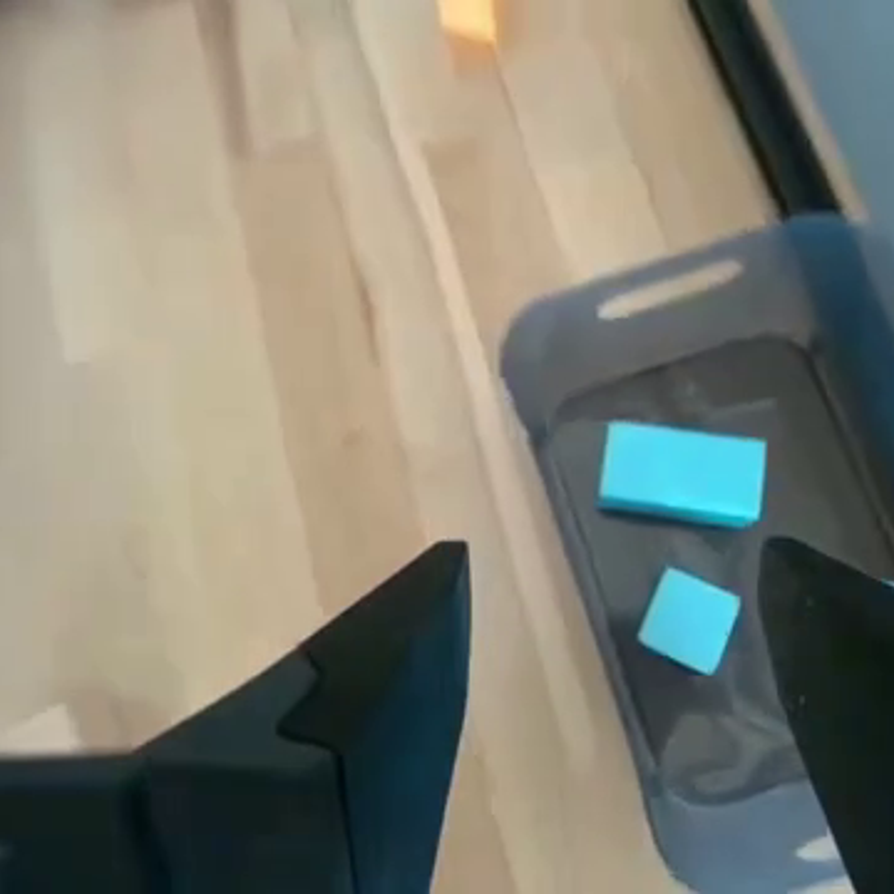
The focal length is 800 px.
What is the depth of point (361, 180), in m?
0.386
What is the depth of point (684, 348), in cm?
35.2
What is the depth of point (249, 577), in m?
0.341
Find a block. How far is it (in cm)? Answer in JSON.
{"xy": [684, 475], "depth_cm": 30.4}
